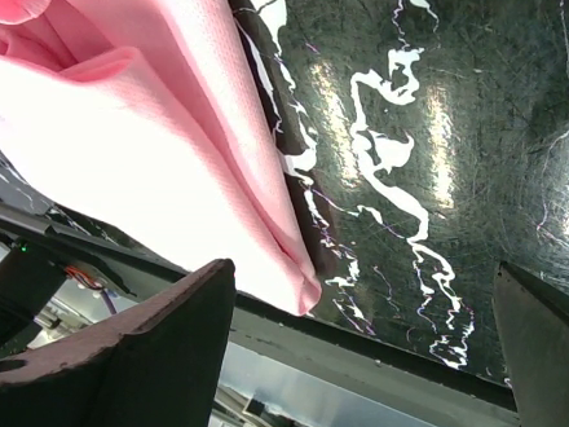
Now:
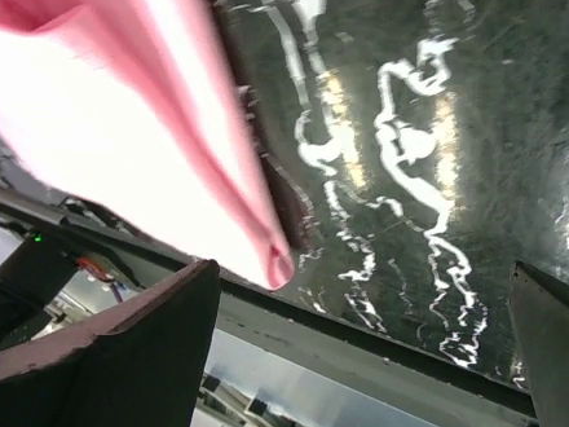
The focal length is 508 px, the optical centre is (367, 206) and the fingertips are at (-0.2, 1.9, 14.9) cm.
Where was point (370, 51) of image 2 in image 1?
[339, 60]
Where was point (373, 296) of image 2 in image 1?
[360, 302]
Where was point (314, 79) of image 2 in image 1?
[288, 89]
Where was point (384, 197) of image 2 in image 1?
[364, 205]
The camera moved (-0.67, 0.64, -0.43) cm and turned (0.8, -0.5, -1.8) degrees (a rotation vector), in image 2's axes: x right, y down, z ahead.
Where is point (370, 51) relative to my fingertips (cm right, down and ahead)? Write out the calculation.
In image 1: (339, 60)
Lens distortion: small
Corrected for the turn = (339, 60) rotated by (-0.8, 0.5, 1.8) degrees = (348, 67)
Parallax in x = 348 - 370 = -22 px
Pixels from centre = 348 - 367 = -19 px
Depth = (focal length × move right - pixels from centre × move ahead) / parallax = (508 × (-0.67) - (-19) × (-0.43)) / (-22) = (-340.36 - 8.17) / (-22) = -348.53 / (-22) = 15.8 cm
Right of the camera = (x - centre x) × depth / focal length = (370 - 367) × 15.8 / 508 = 0.1 cm
Down from the camera = (y - centre y) × depth / focal length = (51 - 206) × 15.8 / 508 = -4.8 cm
Offset = (right, down, depth) - fingertips = (0.1, -4.8, 15.8) - (-0.2, 1.9, 14.9) = (0.3, -6.7, 0.9) cm
Would closing now pinch that exact spot? no
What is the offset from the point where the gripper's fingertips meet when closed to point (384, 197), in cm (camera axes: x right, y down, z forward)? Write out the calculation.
In image 1: (364, 205)
Lens distortion: small
Corrected for the turn = (364, 205) rotated by (-0.8, 0.5, 1.8) degrees = (368, 212)
Parallax in x = 368 - 384 = -16 px
Pixels from centre = 368 - 367 = 1 px
Depth = (focal length × move right - pixels from centre × move ahead) / parallax = (508 × (-0.67) - 1 × (-0.43)) / (-16) = (-340.36 - (-0.43)) / (-16) = -339.93 / (-16) = 21.2 cm
Right of the camera = (x - centre x) × depth / focal length = (384 - 367) × 21.2 / 508 = 0.7 cm
Down from the camera = (y - centre y) × depth / focal length = (197 - 206) × 21.2 / 508 = -0.4 cm
Offset = (right, down, depth) - fingertips = (0.7, -0.4, 21.2) - (-0.2, 1.9, 14.9) = (0.9, -2.3, 6.3) cm
Would closing now pinch that exact spot? no
